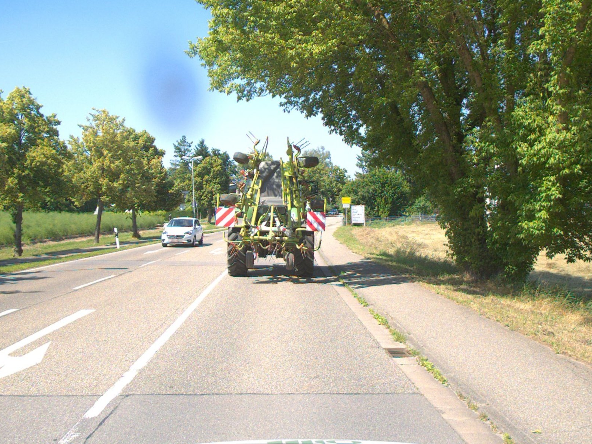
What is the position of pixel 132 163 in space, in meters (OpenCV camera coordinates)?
(-11.70, -3.99, 42.52)

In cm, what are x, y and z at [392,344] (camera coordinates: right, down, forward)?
(120, 145, 746)

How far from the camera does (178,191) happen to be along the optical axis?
165 feet

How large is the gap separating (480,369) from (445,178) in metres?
9.35

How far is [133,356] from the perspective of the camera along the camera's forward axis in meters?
6.66

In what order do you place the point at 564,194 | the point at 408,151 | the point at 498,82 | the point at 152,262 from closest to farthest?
1. the point at 564,194
2. the point at 498,82
3. the point at 408,151
4. the point at 152,262

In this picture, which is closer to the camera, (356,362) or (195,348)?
(356,362)

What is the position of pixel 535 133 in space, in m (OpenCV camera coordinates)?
(4.04, -1.43, 10.17)

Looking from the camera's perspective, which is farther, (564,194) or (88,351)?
(564,194)

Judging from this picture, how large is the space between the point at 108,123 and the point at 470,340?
116 ft

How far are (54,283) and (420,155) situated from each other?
9353mm

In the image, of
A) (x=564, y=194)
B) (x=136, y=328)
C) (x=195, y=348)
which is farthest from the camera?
(x=564, y=194)

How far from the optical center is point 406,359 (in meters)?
6.69

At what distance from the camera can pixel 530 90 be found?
36.3ft

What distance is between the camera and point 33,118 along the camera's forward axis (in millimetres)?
32954

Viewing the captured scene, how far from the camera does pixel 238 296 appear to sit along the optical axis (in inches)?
463

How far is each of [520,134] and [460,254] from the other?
18.7 feet

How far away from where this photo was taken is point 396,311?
9.69 meters

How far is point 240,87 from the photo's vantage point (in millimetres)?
13390

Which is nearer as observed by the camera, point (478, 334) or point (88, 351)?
point (88, 351)

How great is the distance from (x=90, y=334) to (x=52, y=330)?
621 mm

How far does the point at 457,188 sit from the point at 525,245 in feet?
7.45

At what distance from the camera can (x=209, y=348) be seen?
719 cm
